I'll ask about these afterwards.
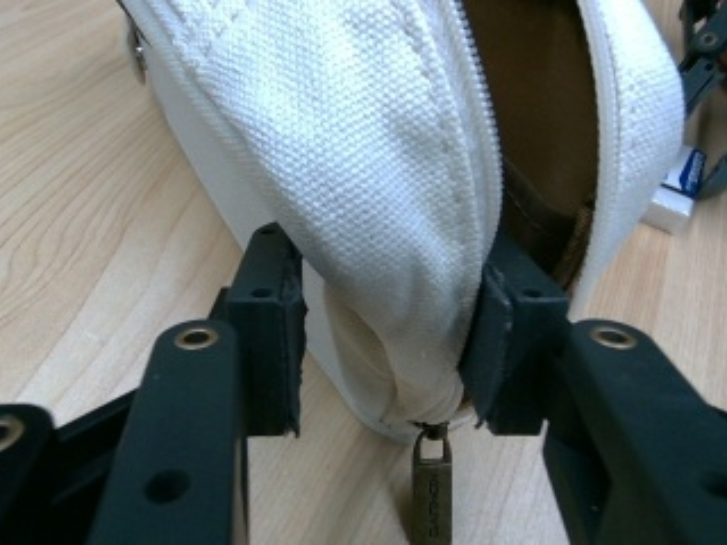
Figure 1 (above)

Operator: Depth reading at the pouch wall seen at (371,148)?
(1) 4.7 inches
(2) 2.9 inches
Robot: 2
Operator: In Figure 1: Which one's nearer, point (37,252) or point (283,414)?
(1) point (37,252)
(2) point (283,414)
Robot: 2
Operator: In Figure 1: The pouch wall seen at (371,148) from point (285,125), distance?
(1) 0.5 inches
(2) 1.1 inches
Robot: 1
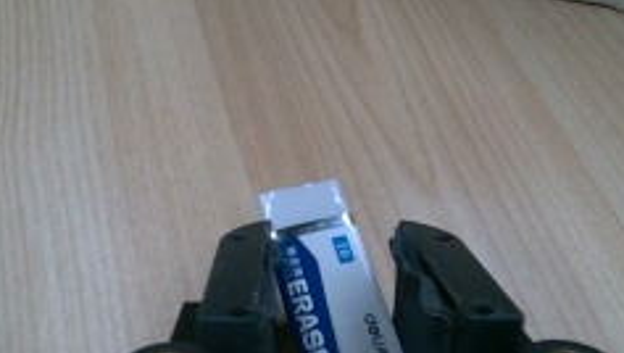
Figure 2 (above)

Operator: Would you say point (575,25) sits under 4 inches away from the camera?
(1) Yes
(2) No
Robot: 2
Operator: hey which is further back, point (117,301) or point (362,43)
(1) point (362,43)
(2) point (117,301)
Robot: 1
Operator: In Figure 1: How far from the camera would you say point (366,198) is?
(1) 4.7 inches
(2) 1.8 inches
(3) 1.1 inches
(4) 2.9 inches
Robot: 4
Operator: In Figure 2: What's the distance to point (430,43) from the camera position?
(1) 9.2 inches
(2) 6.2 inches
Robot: 2
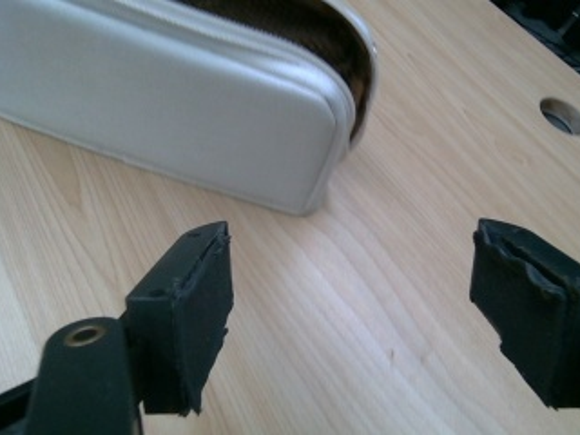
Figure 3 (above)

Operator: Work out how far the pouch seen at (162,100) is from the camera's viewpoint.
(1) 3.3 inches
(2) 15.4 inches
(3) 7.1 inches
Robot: 3
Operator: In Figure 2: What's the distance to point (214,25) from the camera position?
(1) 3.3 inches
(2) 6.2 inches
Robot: 2
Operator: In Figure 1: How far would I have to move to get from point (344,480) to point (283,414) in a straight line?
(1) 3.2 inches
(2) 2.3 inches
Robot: 2
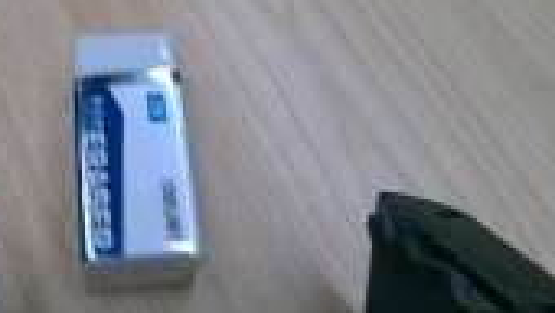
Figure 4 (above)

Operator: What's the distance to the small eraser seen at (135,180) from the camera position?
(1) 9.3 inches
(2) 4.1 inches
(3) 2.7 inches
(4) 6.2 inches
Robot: 2
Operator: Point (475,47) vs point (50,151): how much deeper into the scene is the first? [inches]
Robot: 1.2 inches
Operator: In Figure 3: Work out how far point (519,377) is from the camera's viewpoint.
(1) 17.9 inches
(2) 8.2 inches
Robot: 2
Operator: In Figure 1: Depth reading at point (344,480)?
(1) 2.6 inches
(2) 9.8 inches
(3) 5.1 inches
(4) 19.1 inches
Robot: 3
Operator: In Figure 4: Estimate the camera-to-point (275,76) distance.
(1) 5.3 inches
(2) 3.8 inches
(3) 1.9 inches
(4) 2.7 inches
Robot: 1
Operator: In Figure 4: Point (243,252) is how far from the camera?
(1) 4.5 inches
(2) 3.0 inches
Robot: 1
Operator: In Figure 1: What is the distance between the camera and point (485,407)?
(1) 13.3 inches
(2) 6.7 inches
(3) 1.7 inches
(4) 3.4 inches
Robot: 4
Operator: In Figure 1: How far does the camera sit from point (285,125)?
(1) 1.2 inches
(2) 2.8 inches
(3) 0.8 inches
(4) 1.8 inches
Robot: 2
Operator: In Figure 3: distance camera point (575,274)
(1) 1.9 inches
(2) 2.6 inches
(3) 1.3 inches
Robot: 2
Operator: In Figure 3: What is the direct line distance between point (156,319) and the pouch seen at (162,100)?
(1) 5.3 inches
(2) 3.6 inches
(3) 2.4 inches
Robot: 1
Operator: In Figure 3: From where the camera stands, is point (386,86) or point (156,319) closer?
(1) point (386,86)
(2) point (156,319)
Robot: 2
